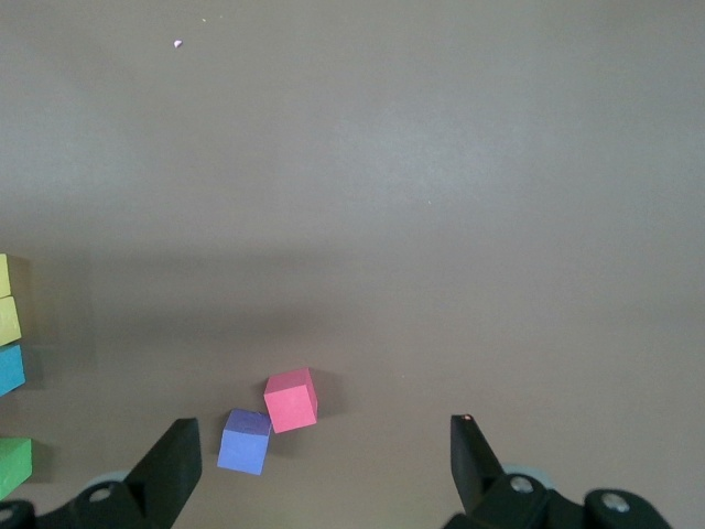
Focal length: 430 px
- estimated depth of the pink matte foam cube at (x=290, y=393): 57.4 cm
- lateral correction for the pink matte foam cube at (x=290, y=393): left
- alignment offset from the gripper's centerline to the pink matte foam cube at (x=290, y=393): left 7.3 cm / down 15.9 cm
